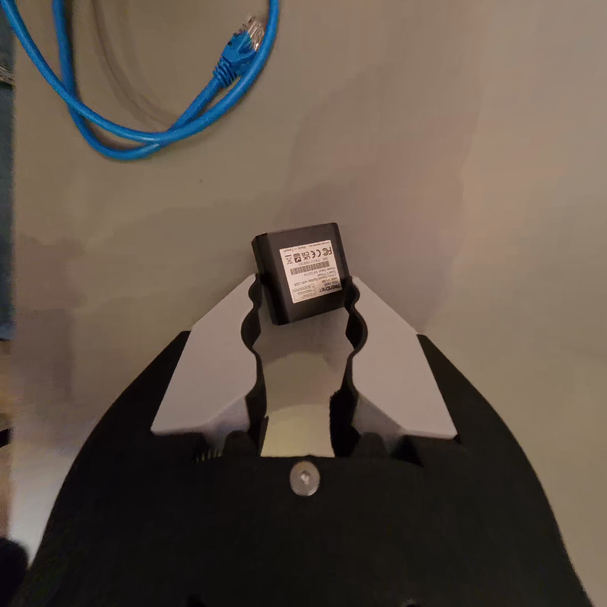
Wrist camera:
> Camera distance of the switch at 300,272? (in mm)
The camera is 142 mm from the switch at 300,272.
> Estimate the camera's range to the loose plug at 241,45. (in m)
0.156 m or so.
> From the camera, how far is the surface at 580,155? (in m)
Somewhere near 0.148 m.
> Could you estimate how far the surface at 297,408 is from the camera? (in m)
It's about 0.186 m away.
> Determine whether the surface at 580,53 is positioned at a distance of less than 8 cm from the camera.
nope
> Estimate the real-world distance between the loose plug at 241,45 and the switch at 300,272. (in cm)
It's about 14.6 cm.
